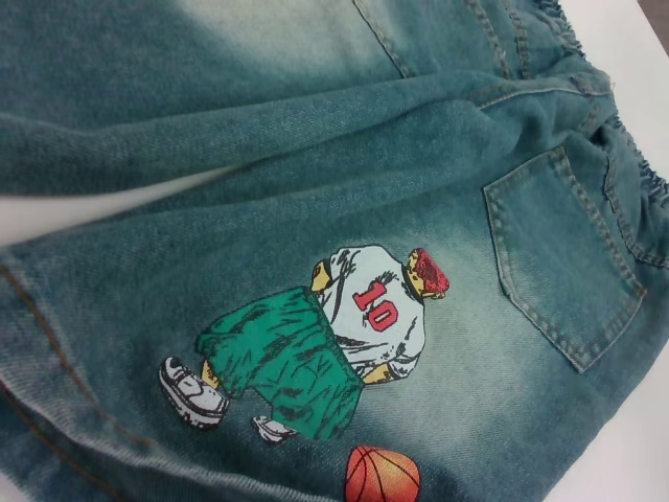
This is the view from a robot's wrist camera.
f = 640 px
**Question:** How far off is point (202, 284) from whoever took this picture? Round it.
**Answer:** 0.22 meters.

**Question:** Estimate the camera's range to point (378, 455). Round it.
**Answer:** 0.24 meters.

**Question:** please estimate depth for point (130, 338)
Round it.
**Answer:** 0.19 meters.

**Question:** Can you tell me whether point (473, 265) or point (69, 351) is closer to the camera?
**Answer:** Point (69, 351).

